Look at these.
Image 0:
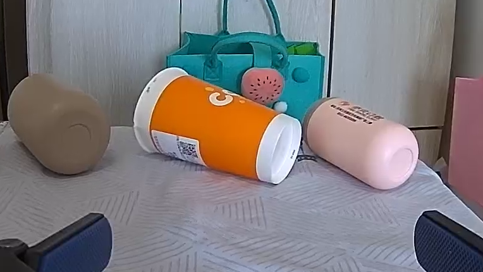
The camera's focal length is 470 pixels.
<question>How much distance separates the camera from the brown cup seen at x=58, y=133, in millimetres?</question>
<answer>From where the picture was taken, the brown cup seen at x=58, y=133 is about 364 mm away.</answer>
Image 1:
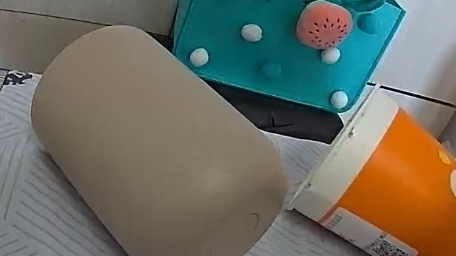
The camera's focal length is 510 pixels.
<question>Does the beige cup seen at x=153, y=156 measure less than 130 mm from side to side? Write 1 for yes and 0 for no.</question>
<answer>1</answer>
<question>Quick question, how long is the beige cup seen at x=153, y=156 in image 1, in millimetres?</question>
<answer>The length of the beige cup seen at x=153, y=156 in image 1 is about 119 mm.</answer>
